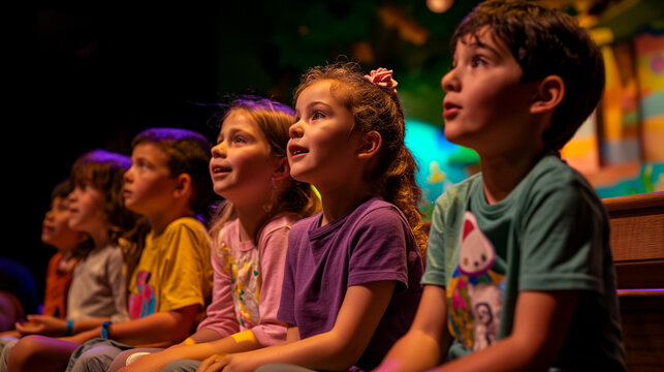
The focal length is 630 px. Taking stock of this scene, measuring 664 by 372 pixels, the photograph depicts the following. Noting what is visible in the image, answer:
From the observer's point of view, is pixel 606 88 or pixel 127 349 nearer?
pixel 127 349

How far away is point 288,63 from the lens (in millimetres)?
5375

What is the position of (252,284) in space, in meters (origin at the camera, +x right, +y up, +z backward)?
(-0.25, -0.31, -1.98)

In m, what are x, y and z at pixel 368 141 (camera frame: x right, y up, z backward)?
(0.10, 0.12, -1.68)

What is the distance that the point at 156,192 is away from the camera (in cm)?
245

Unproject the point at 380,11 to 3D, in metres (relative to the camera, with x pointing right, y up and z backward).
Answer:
(0.42, 1.49, -5.39)

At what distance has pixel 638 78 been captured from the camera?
14.0 ft

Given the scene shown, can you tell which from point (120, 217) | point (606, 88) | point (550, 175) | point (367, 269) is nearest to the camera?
point (550, 175)

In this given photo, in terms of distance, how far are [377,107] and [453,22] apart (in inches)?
145

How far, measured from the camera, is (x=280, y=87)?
536 cm

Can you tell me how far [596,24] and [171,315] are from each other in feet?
12.2

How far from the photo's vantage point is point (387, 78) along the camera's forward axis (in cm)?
179

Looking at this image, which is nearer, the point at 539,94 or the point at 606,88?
the point at 539,94

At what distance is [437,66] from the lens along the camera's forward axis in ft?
17.1

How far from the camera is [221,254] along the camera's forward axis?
213cm

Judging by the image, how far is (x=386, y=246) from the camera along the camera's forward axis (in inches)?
56.8

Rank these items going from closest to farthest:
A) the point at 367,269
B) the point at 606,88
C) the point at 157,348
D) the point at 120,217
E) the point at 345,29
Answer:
the point at 367,269 < the point at 157,348 < the point at 120,217 < the point at 606,88 < the point at 345,29

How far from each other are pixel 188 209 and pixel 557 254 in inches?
72.2

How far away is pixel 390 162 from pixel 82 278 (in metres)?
1.72

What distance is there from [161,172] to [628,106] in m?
3.29

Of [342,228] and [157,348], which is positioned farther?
[157,348]

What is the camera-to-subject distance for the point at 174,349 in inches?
69.4

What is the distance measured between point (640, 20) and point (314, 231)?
3645 mm
